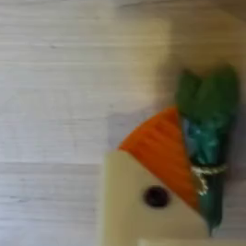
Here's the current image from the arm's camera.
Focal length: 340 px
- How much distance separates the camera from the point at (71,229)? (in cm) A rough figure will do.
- 19 centimeters
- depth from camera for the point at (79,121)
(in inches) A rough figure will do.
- 7 inches
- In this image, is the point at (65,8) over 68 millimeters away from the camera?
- yes
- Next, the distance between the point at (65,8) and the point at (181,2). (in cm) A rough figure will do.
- 6 centimeters
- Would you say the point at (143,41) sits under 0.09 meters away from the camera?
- no
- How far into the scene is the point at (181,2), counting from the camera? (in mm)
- 159 millimeters
